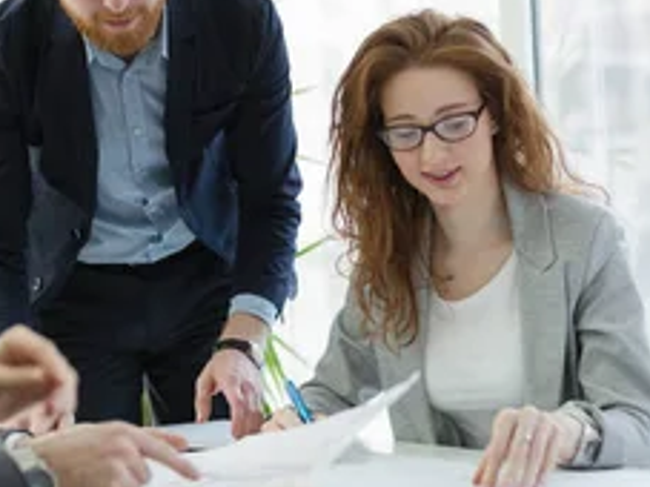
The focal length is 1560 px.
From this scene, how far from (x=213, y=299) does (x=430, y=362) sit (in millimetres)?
493

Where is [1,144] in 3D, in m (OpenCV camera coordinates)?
(-0.55, -0.17, 2.60)

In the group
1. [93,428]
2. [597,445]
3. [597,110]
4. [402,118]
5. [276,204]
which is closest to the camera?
[93,428]

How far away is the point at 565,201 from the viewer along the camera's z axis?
2214 mm

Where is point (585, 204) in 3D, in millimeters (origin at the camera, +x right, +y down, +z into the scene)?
(362, -54, 2208)

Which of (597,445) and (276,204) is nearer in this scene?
(597,445)

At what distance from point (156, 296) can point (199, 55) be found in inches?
15.9

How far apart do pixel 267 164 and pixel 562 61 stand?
1.39m

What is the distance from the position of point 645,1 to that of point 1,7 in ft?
5.38

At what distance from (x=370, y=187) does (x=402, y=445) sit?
0.39 meters

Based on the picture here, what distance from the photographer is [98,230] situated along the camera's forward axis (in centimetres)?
258

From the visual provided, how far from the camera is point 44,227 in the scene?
259 cm

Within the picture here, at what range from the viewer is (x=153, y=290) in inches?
101

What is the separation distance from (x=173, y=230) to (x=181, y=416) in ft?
1.03

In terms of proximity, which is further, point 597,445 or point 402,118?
point 402,118

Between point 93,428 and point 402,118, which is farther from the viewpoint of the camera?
point 402,118

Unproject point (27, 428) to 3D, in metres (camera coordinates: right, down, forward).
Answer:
(-0.40, 0.25, 2.06)

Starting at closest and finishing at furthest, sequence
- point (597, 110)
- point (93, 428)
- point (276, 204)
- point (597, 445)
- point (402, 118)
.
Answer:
point (93, 428) → point (597, 445) → point (402, 118) → point (276, 204) → point (597, 110)

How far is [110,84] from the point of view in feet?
8.51

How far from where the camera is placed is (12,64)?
2.58m

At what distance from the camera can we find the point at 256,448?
1729mm

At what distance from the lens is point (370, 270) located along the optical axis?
2292 mm

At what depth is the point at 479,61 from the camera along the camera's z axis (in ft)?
7.44
